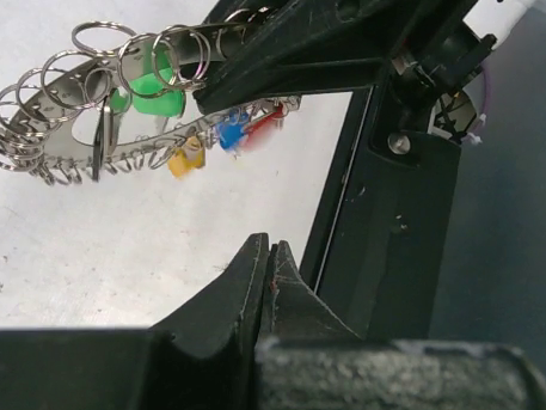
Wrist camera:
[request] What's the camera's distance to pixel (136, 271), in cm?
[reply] Approximately 46.7 centimeters.
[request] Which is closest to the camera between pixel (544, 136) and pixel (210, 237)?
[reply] Pixel (210, 237).
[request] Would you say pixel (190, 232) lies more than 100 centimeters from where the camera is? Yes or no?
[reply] No.
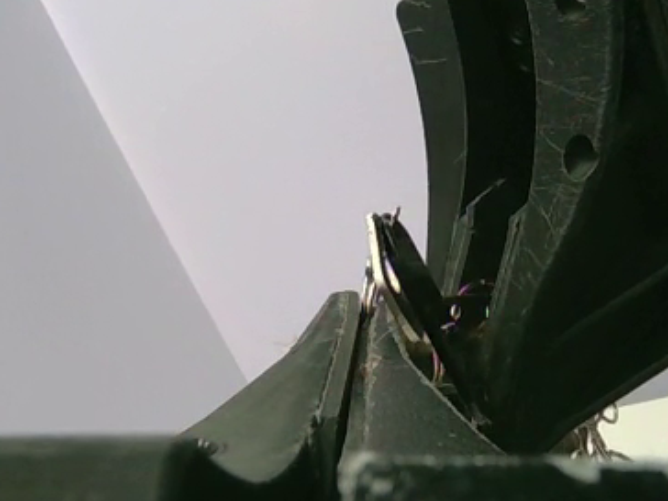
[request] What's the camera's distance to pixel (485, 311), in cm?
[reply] Approximately 18.1 centimeters.
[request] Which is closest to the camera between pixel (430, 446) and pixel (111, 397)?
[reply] Pixel (430, 446).
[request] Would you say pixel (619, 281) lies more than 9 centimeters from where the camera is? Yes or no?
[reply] Yes.
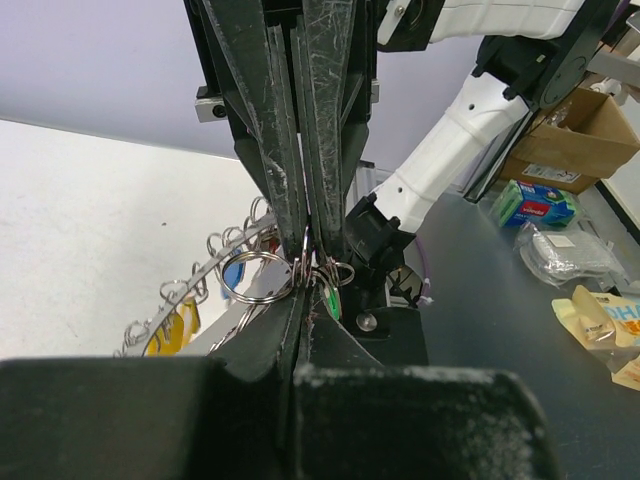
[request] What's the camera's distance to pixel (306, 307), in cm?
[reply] Approximately 11.4 centimeters.
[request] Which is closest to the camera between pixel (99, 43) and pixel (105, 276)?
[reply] Pixel (105, 276).
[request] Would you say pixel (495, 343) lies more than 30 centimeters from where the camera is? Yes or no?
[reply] Yes.
